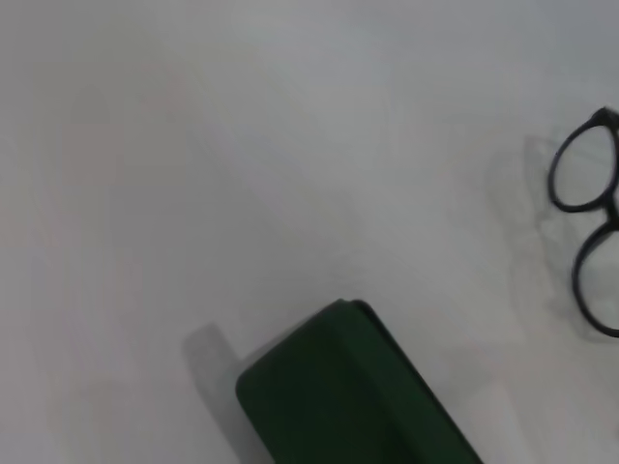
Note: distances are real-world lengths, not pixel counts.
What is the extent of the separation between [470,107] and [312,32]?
0.383ft

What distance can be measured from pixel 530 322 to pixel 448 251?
6.0 centimetres

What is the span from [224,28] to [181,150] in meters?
0.093

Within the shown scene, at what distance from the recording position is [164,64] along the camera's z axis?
1.035 ft

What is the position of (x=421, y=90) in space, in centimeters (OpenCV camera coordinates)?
(7.7, -9.4, 38.6)

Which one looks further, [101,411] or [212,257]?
[212,257]

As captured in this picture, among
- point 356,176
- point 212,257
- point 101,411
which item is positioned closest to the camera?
point 101,411

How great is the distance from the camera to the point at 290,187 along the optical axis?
1.017ft

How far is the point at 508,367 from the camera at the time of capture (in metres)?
0.310

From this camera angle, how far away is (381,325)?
0.290 m

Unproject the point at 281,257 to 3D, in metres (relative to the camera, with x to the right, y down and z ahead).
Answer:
(-0.010, 0.011, 0.289)

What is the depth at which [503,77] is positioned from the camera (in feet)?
1.397

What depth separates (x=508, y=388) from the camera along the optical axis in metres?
0.305

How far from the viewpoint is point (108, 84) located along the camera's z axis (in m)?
0.296

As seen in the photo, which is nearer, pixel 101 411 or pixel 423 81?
pixel 101 411

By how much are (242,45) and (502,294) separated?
0.205 metres

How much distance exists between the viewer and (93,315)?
0.799ft

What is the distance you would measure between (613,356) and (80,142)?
12.25 inches

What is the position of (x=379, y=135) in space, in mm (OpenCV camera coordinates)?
(46, -59, 352)

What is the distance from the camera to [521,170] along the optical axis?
0.387 meters

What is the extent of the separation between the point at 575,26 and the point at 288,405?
1.402ft

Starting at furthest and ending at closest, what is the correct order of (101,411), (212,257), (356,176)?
(356,176) → (212,257) → (101,411)
